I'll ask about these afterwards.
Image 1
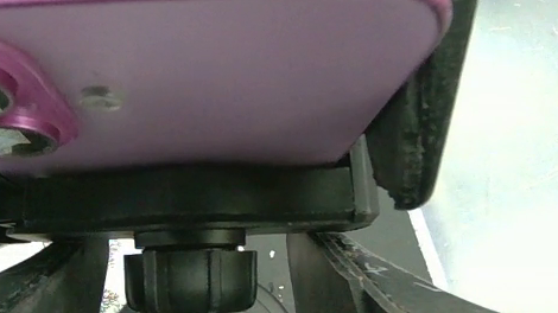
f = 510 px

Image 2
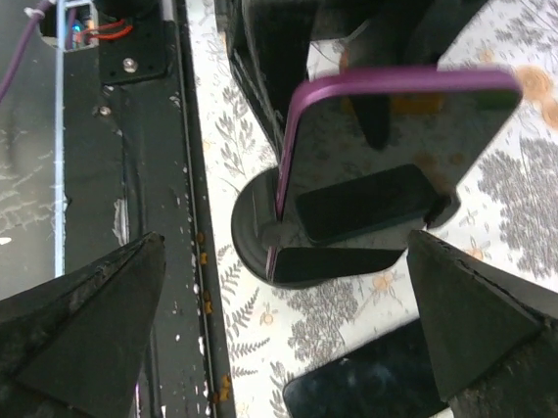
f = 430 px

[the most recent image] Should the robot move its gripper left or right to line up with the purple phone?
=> Right.
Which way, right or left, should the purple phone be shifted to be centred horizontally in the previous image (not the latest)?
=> Right.
